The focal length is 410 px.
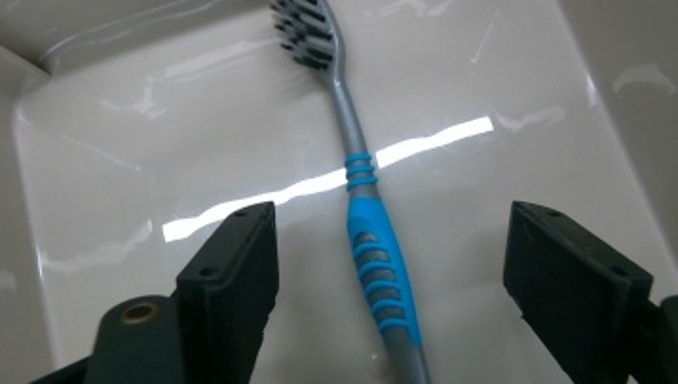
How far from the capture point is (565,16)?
0.401ft

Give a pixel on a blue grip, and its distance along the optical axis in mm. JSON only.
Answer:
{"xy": [375, 249], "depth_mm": 100}

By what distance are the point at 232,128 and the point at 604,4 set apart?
0.109 m

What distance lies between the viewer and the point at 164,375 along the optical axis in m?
0.049

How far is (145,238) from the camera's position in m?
0.124

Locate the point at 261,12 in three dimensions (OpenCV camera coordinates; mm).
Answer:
(-25, -58, 135)

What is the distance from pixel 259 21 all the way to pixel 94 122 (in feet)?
0.200

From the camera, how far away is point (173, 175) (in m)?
0.127

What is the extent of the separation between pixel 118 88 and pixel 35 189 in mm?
40

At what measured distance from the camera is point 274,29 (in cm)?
13.3

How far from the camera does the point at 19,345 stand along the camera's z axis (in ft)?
0.376

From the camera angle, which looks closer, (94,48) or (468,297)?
(468,297)

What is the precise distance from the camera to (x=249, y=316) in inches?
2.90

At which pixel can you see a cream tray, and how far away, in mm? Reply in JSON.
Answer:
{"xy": [546, 107], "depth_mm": 122}

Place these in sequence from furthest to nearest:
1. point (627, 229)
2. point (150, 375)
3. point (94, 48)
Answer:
1. point (94, 48)
2. point (627, 229)
3. point (150, 375)

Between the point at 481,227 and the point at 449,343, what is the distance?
3.4 cm

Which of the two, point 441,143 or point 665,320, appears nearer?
point 665,320

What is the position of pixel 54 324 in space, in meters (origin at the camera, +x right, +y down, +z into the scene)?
(-0.083, 0.038, 0.121)

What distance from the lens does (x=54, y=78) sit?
13.6 centimetres
